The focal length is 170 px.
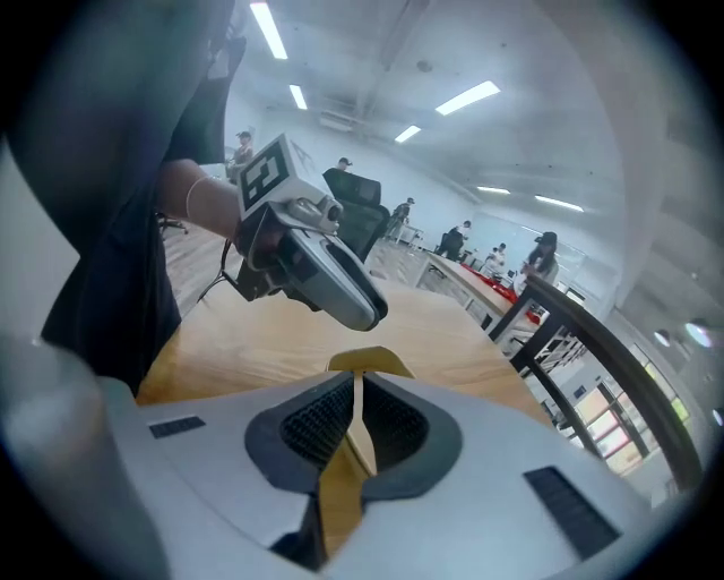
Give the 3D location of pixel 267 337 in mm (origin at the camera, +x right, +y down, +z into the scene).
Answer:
(-150, 79, 254)

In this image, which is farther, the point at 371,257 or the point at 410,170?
the point at 410,170

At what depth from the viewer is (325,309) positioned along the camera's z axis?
0.444 feet

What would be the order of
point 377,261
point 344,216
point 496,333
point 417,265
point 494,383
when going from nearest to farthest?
point 494,383 → point 496,333 → point 344,216 → point 377,261 → point 417,265

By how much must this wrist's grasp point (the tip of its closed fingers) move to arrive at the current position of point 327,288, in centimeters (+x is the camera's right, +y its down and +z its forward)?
(-1.8, -5.3, 2.4)

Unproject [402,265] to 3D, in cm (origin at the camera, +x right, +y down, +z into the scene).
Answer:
(91.8, -49.1, 362.5)

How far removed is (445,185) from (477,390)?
20.738ft

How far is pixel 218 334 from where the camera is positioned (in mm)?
218

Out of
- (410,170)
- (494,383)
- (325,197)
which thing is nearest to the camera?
(325,197)

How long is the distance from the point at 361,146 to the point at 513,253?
17.878 feet

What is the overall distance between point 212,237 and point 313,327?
9.288 feet

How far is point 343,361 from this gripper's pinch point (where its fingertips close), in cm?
12.5

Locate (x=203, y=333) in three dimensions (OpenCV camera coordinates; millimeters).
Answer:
(-242, 70, 206)

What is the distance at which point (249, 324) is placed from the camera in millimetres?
260

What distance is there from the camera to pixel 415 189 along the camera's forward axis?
4888 mm

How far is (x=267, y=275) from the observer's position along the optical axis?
165 millimetres

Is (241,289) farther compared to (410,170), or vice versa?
(410,170)

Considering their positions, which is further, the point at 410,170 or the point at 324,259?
the point at 410,170

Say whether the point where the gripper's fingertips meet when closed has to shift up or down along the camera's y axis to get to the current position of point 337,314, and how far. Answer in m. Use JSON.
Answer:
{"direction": "up", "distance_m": 0.032}

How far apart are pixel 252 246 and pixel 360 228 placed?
90.5cm

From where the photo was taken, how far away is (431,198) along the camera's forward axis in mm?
4985

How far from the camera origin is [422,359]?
1.075 feet

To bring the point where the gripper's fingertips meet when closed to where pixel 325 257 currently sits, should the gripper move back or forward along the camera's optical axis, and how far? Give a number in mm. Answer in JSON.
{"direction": "forward", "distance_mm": 33}

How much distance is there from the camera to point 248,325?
257 millimetres

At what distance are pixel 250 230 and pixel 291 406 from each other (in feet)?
0.467

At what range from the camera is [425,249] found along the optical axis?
219.72 inches

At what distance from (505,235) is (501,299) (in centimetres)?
484.3
